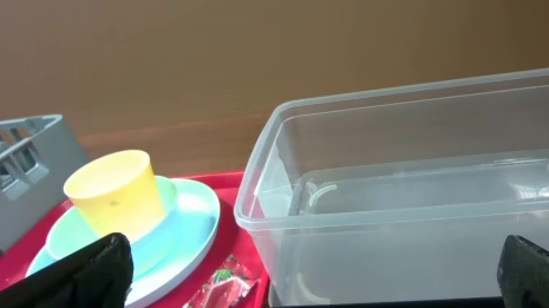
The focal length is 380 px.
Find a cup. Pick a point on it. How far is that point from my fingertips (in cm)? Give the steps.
Where the fingertips would meet: at (314, 252), depth ≈ 9.5 cm
Cup: at (110, 188), depth ≈ 33.3 cm
Forward = object depth - fingertip depth = 33.3 - 9.5 = 23.8 cm
Right of the fingertips ≈ -17.8 cm
Down from the fingertips ≈ 3.2 cm
Distance = √(forward² + right² + down²) = √(23.8² + (-17.8)² + 3.2²) = 29.9 cm
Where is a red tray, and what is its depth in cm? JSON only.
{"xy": [233, 242], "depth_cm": 37.1}
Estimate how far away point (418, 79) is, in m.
0.609
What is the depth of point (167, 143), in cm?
61.1
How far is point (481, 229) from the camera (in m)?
0.228
